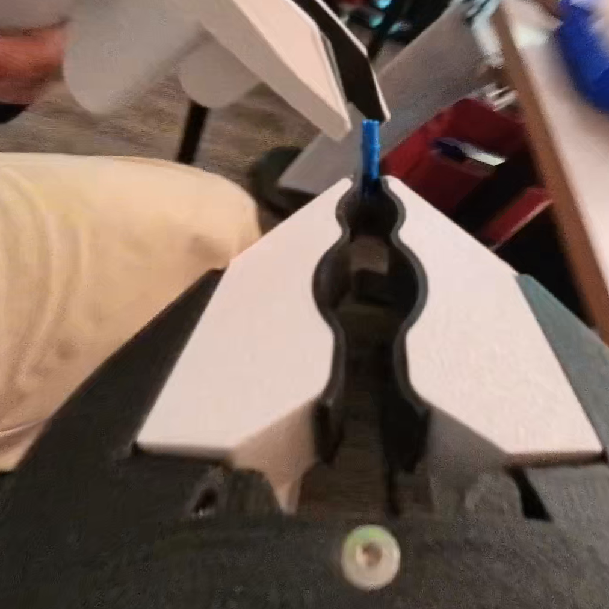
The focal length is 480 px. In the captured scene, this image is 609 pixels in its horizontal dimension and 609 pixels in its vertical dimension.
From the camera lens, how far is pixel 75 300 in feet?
1.181

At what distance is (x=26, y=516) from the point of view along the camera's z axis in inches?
2.65

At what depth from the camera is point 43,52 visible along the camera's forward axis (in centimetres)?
15.1

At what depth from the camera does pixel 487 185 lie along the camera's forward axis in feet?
3.800

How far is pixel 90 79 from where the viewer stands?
12.4 centimetres

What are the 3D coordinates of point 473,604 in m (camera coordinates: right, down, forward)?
(0.017, 0.028, 0.050)

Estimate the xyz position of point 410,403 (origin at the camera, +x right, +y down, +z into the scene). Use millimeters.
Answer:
(16, 13, 72)

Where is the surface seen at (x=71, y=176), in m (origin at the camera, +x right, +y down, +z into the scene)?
(-0.170, -0.103, 0.382)

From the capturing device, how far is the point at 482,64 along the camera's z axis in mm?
639

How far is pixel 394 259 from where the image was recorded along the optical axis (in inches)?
4.03

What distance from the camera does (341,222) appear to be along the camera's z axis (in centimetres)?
10.7

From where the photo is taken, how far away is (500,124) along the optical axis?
129.1 centimetres
